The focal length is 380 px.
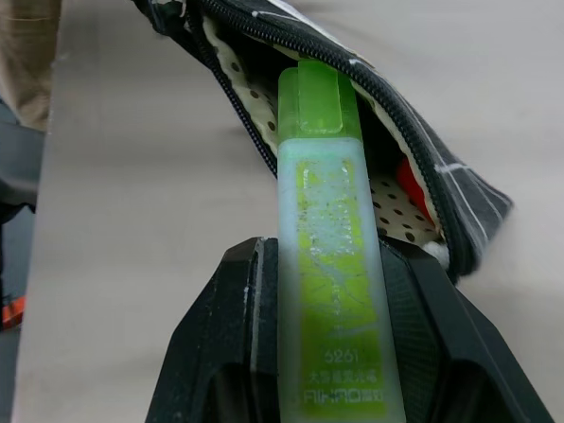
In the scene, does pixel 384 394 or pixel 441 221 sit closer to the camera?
pixel 384 394

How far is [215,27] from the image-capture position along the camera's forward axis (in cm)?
13.3

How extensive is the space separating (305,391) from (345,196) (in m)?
0.044

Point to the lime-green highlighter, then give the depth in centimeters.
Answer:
(335,229), 8.6 centimeters

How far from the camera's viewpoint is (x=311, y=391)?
7.0 cm

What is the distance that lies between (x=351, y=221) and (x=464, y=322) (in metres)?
0.033

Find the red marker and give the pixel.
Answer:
[414, 184]

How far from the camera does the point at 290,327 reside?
7.5cm

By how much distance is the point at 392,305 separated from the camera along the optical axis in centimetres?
7.6

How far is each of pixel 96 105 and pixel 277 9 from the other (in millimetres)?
162

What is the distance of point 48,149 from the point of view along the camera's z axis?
219 mm

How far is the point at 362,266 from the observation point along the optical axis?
0.081 m

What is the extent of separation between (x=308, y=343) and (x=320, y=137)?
2.06 inches

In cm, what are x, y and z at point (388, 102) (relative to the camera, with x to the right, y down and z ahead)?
(3.0, -3.0, 10.3)

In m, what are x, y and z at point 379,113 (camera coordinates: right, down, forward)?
(0.028, -0.028, 0.106)

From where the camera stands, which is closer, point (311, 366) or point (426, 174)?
point (311, 366)

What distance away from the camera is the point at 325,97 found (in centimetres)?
10.5

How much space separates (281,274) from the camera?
81 millimetres
